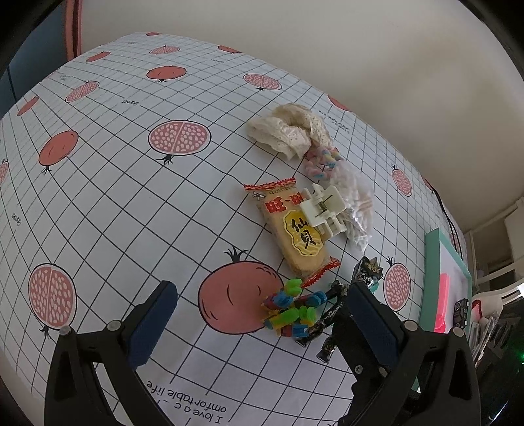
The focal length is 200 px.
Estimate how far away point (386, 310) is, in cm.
7.3
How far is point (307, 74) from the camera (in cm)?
39.8
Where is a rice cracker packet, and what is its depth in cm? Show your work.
Location: (279, 200)
Opposite edges: (269, 182), (322, 274)
Size in pixels = √((322 - 269)² + (274 - 182)²) = 106 px
Actual size ≈ 9.7 cm
Distance = focal length × actual size / size in pixels = 200 × 9.7 / 106 = 18.3 cm
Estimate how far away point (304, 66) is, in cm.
38.2
